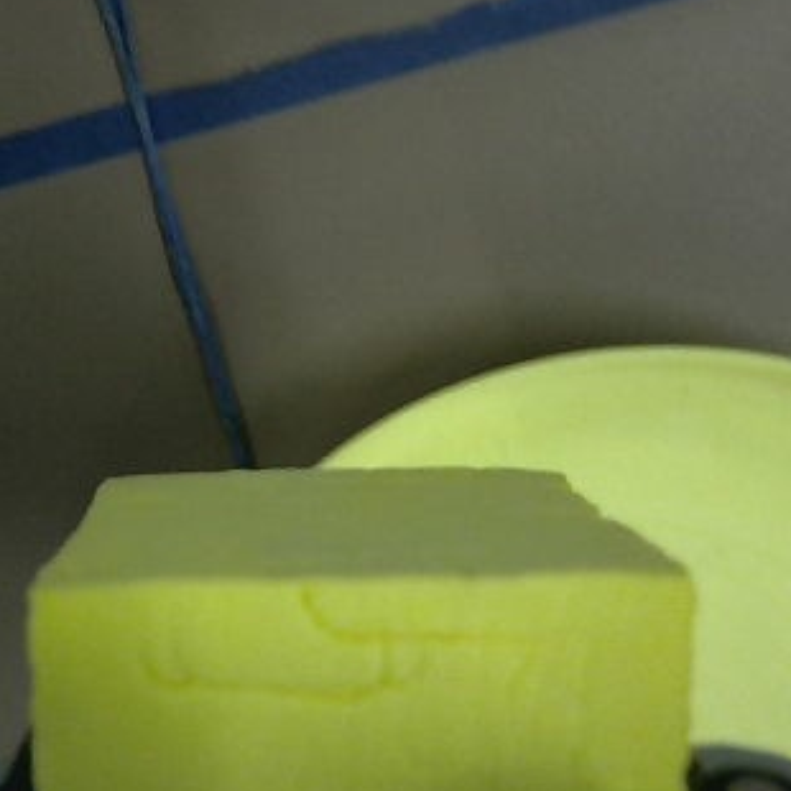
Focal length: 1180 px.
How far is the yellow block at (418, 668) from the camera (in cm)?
11.1
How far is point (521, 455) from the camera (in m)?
0.238
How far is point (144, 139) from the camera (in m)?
0.237
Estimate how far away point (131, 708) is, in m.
0.113
